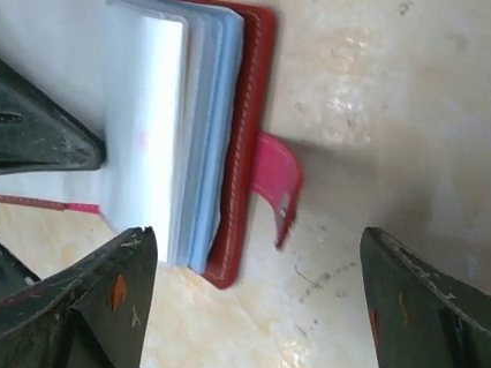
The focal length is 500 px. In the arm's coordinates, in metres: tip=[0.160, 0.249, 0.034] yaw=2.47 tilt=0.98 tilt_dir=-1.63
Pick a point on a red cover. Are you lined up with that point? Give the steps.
Red cover: pixel (263, 171)
Where the gripper would land if lowered straight down: (302, 224)
Error right in the picture ≈ -0.016 m
Error up in the picture ≈ 0.017 m
Picture right, in the arm's axes = (cos(yaw), sin(yaw)) = (cos(2.47), sin(2.47)) = (-0.783, 0.622)
Picture up, in the arm's axes = (-sin(yaw), cos(yaw)) = (-0.622, -0.783)
Move = error right × picture right + error up × picture up = -0.016 × (-0.783, 0.622) + 0.017 × (-0.622, -0.783) = (0.002, -0.023) m
New position = tip + move = (0.160, 0.249) + (0.002, -0.023) = (0.162, 0.226) m
Distance to move = √(0.002² + (-0.023)²) = 0.023 m
Lined up (within 0.02 m)? 0.023 ≥ 0.02, so no
